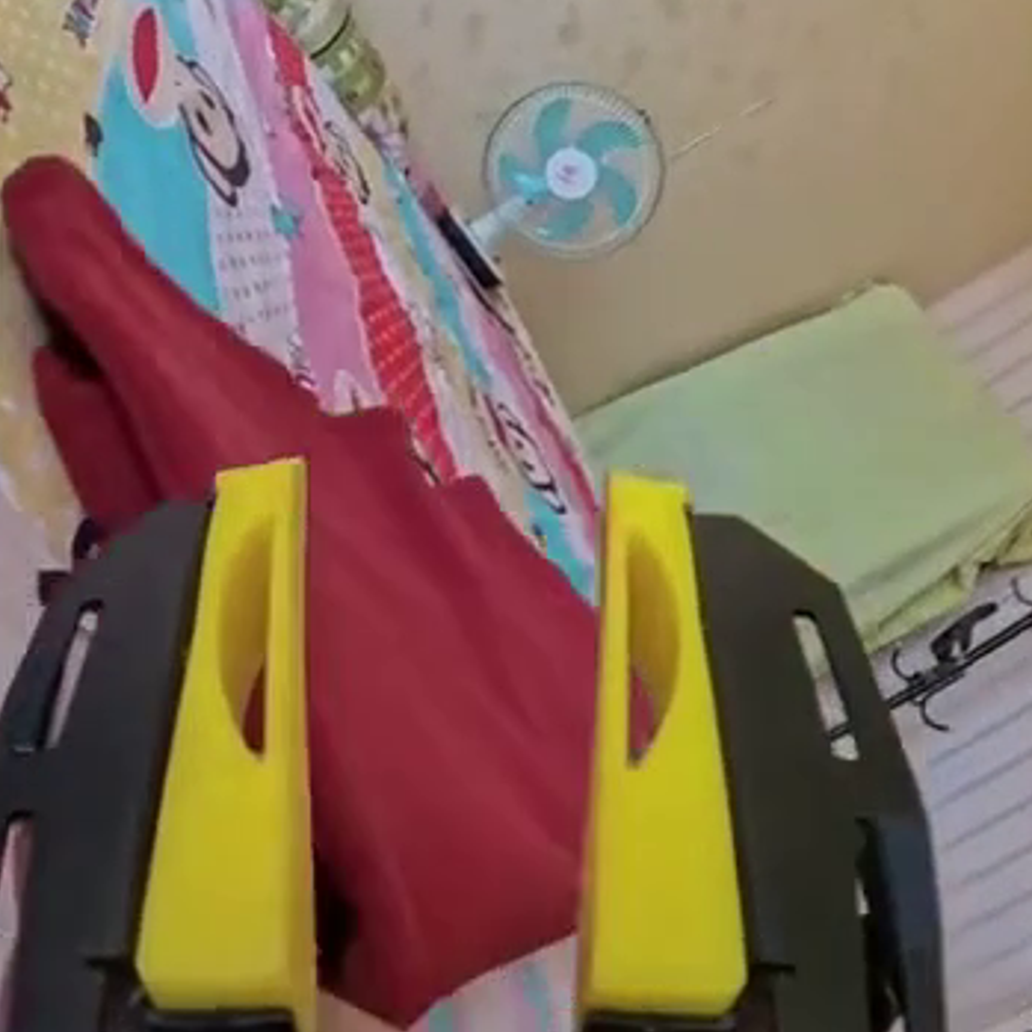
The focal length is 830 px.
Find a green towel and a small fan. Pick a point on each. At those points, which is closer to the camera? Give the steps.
Green towel: pixel (861, 439), depth ≈ 271.0 cm
Small fan: pixel (575, 172), depth ≈ 186.7 cm
Depths: 186.7 < 271.0
Closer to the camera: small fan
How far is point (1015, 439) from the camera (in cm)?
255.1
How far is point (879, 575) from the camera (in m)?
2.563
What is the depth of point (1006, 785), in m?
2.431
